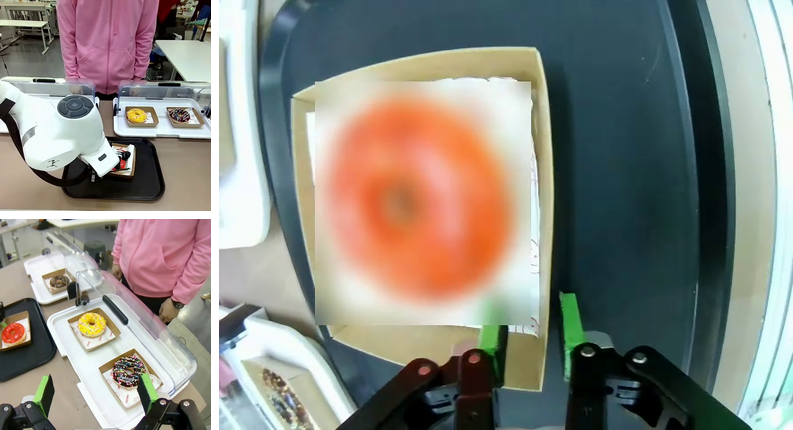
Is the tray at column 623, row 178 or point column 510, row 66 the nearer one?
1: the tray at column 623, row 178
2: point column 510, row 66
2: point column 510, row 66

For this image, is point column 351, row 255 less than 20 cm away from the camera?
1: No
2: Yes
2: Yes

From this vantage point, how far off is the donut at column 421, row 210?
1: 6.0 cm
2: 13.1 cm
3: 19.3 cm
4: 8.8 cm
2: 13.1 cm

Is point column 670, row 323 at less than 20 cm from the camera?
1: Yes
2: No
1: Yes

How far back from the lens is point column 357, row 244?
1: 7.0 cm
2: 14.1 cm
2: 14.1 cm

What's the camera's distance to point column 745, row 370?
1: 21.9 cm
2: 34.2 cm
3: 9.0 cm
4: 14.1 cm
4: 14.1 cm

